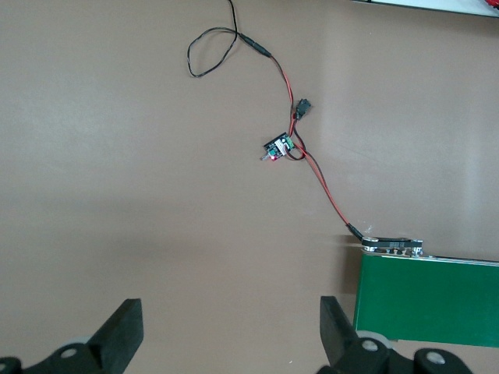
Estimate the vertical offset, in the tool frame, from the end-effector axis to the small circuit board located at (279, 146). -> up: 0.109 m
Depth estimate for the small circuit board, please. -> approximately 0.565 m
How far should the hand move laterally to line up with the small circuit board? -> right: 0.061 m
